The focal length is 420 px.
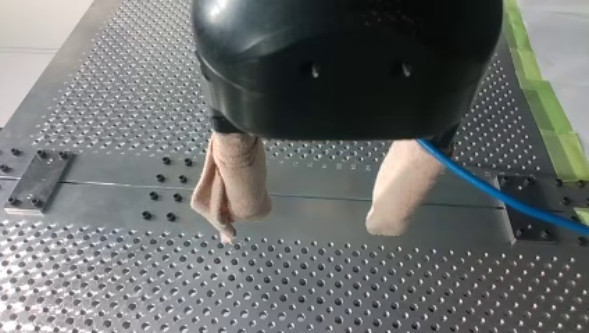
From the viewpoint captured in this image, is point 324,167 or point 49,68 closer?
point 324,167

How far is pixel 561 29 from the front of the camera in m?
0.803

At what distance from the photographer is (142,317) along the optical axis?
445 millimetres

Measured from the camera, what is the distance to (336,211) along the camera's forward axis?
531 millimetres

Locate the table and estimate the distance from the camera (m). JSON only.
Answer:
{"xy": [104, 276], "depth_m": 0.472}

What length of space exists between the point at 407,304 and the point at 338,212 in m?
0.137

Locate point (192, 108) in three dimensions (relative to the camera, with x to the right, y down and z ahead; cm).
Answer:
(-16.4, -10.9, 64.9)

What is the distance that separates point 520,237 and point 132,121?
1.800ft

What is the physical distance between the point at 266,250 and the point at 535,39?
0.647 meters

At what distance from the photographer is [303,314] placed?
448 mm

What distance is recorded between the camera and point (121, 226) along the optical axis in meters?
0.514

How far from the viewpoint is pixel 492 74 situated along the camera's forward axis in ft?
2.319

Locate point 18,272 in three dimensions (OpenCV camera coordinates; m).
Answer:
(-0.315, 0.105, 0.475)

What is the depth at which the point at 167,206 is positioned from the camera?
534 millimetres

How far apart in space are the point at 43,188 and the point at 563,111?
0.751 metres

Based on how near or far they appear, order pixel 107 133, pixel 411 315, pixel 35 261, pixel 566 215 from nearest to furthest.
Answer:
pixel 411 315 < pixel 35 261 < pixel 566 215 < pixel 107 133

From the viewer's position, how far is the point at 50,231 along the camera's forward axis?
0.509 m

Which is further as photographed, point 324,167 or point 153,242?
point 324,167
